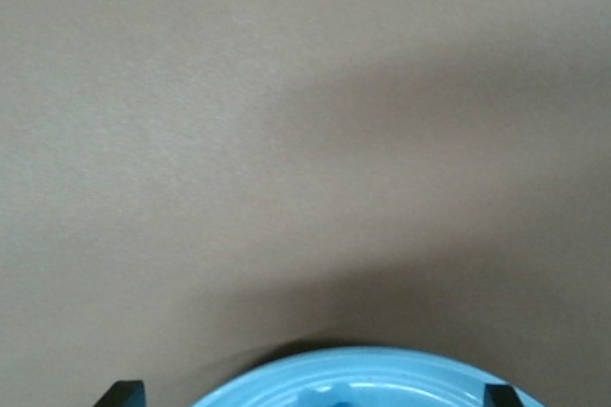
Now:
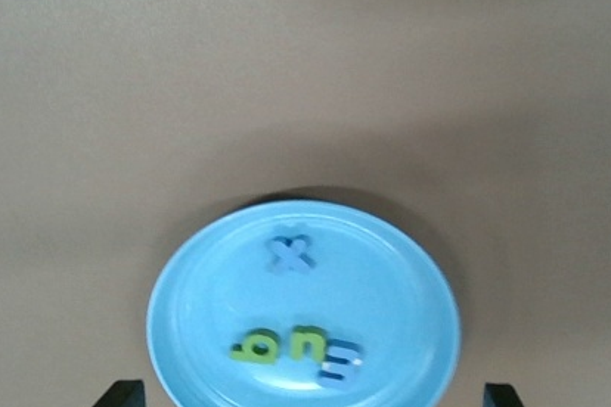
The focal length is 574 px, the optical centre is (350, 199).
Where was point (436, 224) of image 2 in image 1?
[551, 359]
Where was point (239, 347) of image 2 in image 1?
out of view
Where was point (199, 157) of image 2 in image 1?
[173, 300]
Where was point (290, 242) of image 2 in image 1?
out of view
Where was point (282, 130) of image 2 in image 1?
[291, 243]
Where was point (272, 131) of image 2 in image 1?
[276, 247]
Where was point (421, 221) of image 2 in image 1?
[527, 357]
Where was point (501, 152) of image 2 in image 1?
out of view
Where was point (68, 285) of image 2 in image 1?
out of view
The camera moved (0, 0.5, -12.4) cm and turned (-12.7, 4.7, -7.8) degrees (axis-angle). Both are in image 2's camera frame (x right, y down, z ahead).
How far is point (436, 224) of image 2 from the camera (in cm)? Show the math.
Match in image 1: (551, 359)
Lens distortion: small
With the camera's turn undone = (551, 359) rotated by (12.7, -4.7, 7.8) degrees = (479, 247)
Parallax in x = 479 - 436 = 43 px
Pixels from centre = 479 - 350 = 129 px
Depth = (focal length * move right - pixels from centre * move ahead) / parallax = (574 * 0 - 129 * (-12.4)) / 43 = (0 - (-1599.6)) / 43 = 1599.6 / 43 = 37.2 cm
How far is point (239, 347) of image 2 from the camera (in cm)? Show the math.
Match in image 1: out of view, so can't triangulate
Estimated depth ≈ 39.0 cm
